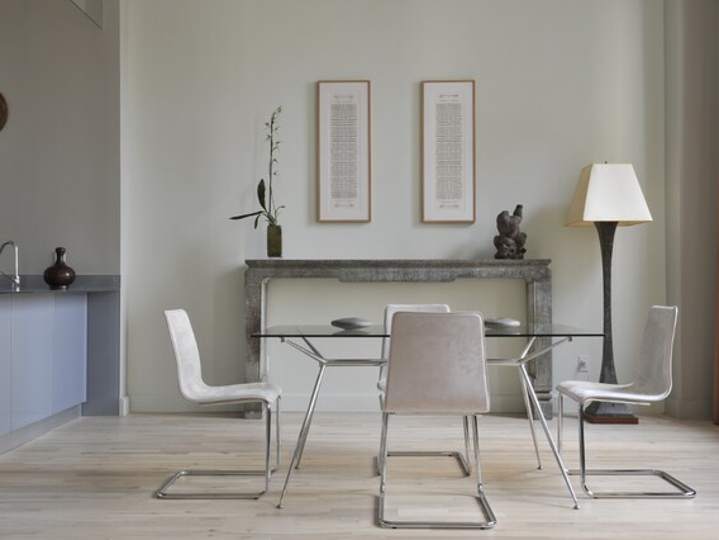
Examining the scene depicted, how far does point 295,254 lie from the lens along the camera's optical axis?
194 inches

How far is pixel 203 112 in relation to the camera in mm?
4969

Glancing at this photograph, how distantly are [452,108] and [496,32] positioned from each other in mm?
620

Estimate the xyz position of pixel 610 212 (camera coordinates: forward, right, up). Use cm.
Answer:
(438, 156, 36)

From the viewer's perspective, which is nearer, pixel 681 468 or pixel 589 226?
pixel 681 468

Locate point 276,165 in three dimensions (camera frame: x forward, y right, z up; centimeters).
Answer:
(495, -58, 73)

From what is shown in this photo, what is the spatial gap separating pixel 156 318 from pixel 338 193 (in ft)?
5.09

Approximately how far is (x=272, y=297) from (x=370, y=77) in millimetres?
1687

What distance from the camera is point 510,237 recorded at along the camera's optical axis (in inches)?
184

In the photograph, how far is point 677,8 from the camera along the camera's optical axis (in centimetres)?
468

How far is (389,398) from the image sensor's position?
108 inches

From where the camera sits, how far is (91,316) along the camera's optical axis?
4.76m

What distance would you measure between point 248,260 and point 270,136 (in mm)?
935

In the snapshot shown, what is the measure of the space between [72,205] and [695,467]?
13.4 feet

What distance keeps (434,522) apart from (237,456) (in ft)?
4.46

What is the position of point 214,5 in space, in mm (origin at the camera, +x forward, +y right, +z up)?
(4977, -1024, 1865)

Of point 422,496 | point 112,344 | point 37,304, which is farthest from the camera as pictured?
point 112,344

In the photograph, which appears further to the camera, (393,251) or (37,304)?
(393,251)

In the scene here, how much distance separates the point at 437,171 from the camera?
4.92 m

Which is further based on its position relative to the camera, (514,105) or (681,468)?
(514,105)

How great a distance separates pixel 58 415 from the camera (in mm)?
4384

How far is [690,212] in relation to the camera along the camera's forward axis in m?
4.65

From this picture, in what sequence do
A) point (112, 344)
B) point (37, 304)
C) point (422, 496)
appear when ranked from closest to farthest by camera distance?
point (422, 496) < point (37, 304) < point (112, 344)
